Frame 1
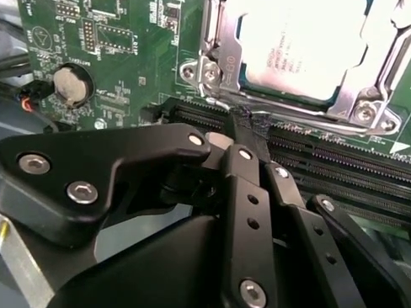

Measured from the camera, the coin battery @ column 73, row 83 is 18cm away.
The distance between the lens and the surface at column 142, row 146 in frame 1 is 10cm.
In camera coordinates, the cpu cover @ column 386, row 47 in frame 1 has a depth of 12cm.
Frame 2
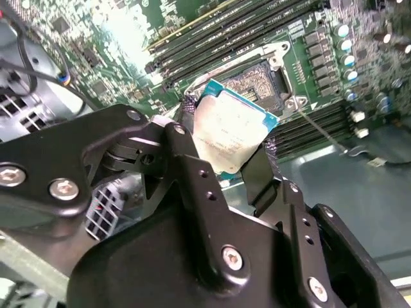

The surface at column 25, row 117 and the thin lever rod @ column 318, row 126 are 30cm apart.
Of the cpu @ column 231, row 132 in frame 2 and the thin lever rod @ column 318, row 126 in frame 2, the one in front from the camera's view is the cpu.
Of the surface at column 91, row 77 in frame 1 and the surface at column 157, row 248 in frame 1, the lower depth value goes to the surface at column 157, row 248 in frame 1.
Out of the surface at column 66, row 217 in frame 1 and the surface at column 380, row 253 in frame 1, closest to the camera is the surface at column 66, row 217 in frame 1.
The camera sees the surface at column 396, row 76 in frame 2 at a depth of 23cm.
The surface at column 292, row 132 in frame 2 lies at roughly 26cm from the camera.
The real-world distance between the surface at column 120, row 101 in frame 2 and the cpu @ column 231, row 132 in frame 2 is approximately 15cm.
